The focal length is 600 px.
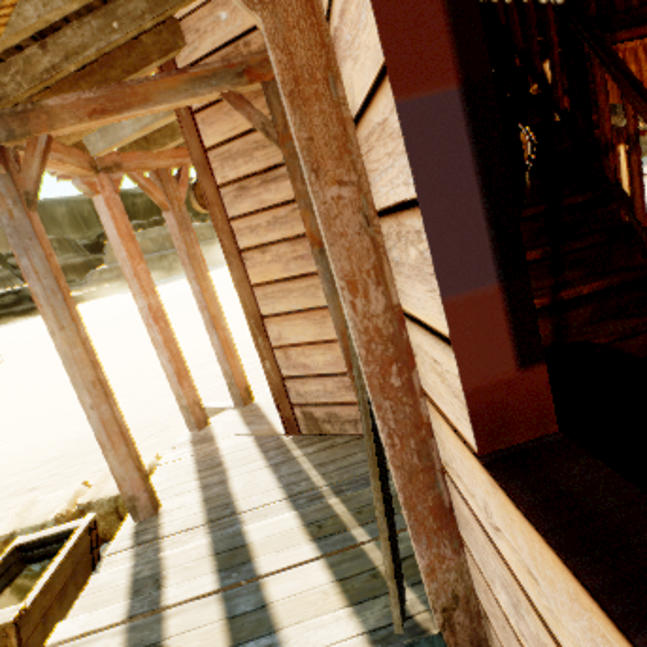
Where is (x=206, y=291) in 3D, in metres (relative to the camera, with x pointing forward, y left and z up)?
(7.03, 1.20, 0.29)

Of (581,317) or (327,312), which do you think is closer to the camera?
(581,317)

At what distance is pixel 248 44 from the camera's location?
460cm

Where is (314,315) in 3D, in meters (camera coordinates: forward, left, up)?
(4.96, 0.04, 0.03)

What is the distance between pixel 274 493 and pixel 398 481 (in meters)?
2.57

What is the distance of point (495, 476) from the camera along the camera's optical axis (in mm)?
1190

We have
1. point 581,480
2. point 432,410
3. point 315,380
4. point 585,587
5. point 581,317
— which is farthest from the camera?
point 315,380

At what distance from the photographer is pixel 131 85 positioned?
169 inches

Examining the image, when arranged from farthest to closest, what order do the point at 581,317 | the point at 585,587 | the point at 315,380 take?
the point at 315,380 > the point at 581,317 > the point at 585,587

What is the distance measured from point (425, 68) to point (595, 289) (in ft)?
7.20

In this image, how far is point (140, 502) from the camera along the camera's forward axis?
4629 millimetres

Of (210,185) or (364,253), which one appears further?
(210,185)

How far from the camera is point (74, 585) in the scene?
4436 mm

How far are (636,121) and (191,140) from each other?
3.40 metres

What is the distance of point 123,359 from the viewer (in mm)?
19058

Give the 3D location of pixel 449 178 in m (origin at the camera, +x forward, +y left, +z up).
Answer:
(1.23, -0.26, 0.28)

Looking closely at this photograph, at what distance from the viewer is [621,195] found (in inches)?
129

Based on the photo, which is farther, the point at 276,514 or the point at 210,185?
the point at 210,185

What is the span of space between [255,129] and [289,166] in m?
0.59

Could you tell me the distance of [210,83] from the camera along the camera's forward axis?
4297 mm

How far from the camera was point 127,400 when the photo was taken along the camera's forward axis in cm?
1221

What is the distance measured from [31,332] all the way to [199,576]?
5621cm

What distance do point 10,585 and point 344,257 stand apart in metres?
3.98
